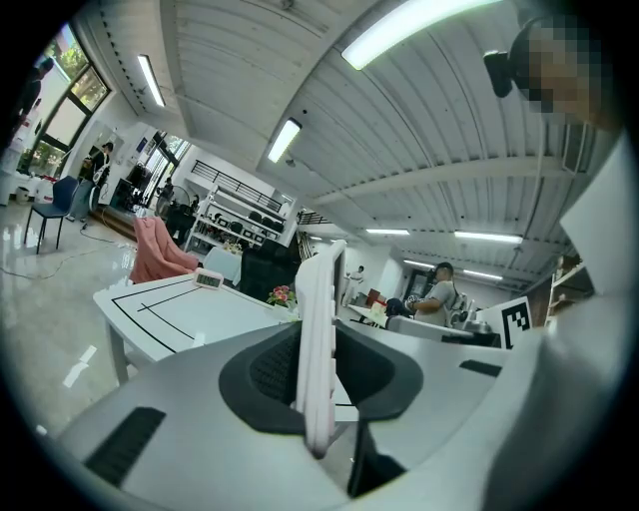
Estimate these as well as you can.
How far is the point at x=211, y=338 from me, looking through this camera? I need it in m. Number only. 0.34
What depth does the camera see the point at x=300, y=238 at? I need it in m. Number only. 5.49
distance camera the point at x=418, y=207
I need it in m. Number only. 2.65
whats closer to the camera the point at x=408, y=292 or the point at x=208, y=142 point at x=208, y=142
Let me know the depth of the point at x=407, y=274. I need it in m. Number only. 4.96
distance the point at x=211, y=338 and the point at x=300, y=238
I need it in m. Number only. 5.21
